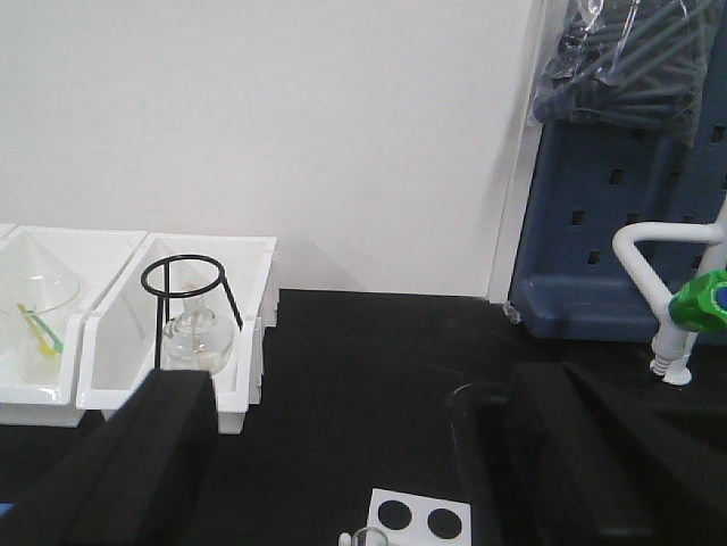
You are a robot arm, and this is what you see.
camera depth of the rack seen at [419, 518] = 38.3 centimeters
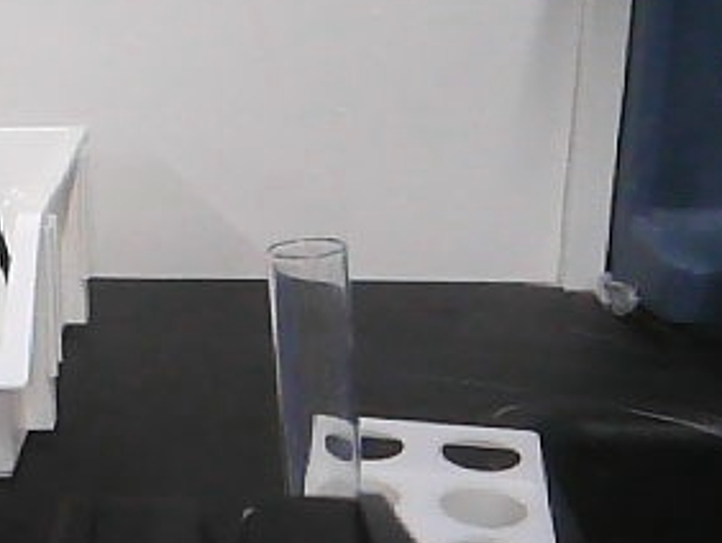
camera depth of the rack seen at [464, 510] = 36.6 centimeters
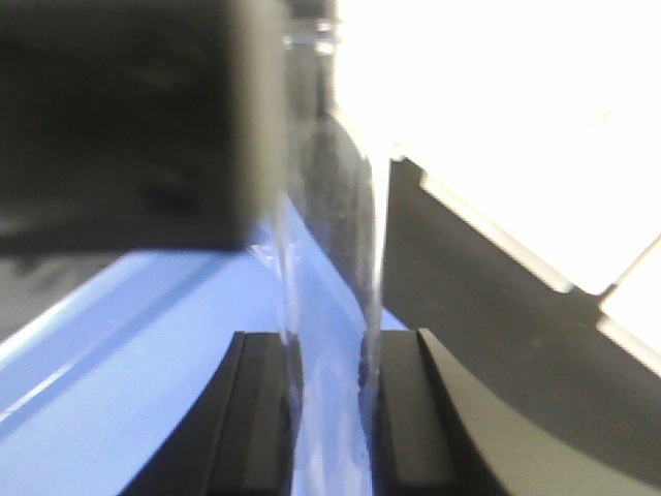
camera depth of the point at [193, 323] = 34.1 centimeters
